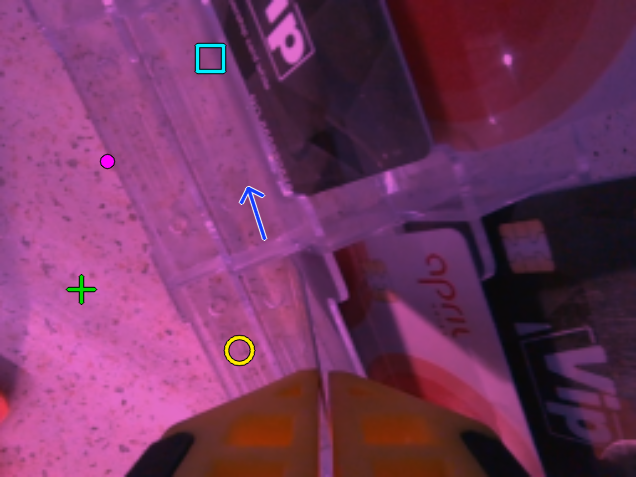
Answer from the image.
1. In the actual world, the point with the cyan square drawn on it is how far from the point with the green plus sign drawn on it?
10.3 cm
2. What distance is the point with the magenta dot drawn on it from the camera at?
15.0 cm
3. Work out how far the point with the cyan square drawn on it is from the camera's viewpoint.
15.0 cm
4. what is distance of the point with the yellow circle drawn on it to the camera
16.5 cm
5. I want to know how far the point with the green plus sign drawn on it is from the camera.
15.4 cm
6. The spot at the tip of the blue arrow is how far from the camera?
15.8 cm
